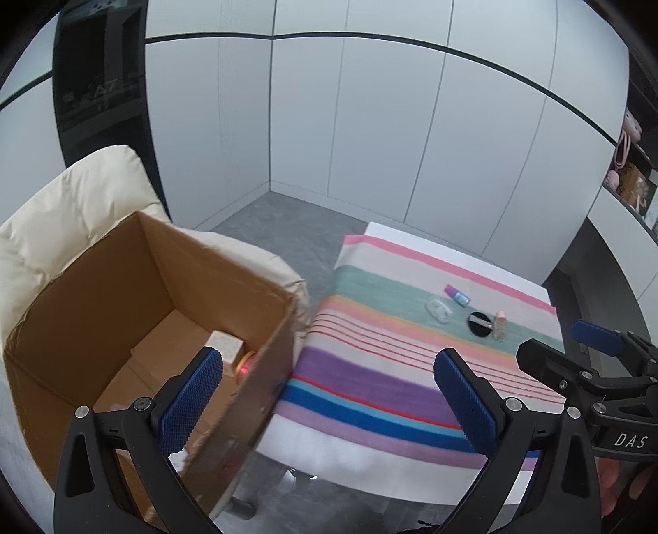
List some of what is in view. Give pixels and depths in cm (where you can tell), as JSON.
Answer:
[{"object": "open cardboard box", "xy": [123, 312], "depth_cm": 29.9}, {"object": "cream chair", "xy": [62, 214]}, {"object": "small pale box", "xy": [224, 345], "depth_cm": 33.6}]

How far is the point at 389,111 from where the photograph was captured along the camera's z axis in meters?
0.951

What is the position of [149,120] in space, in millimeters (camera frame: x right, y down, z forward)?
(-678, -599, 640)

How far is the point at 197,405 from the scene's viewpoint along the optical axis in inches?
3.17

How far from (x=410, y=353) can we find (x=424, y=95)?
1.063 m

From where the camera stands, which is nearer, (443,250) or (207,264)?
(207,264)

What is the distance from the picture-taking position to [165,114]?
690 millimetres

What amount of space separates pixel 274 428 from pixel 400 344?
226 mm

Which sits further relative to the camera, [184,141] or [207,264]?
[184,141]

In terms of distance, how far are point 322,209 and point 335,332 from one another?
1.209 metres

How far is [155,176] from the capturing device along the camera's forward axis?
803mm

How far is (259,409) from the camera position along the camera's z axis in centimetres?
23.4

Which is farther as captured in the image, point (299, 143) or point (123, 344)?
point (299, 143)

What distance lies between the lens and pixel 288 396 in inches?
12.01

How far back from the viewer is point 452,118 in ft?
2.737

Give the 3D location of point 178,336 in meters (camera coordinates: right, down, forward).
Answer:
(-0.260, 0.103, 0.380)

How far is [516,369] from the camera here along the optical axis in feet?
1.133

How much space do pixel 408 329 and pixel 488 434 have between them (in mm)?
354
